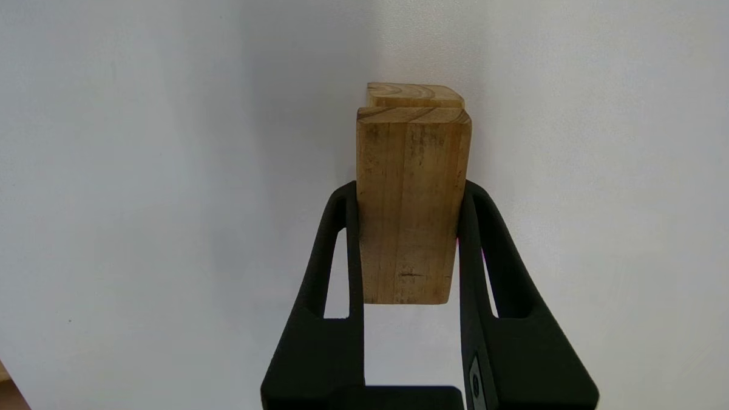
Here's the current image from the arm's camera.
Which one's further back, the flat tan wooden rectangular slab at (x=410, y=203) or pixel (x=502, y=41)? pixel (x=502, y=41)
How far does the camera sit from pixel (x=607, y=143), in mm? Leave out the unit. 184
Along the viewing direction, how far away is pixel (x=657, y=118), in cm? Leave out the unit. 18.0
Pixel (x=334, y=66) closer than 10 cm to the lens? no
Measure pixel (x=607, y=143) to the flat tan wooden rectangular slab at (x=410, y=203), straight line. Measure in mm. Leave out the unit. 121
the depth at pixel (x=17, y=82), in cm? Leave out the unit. 16.1
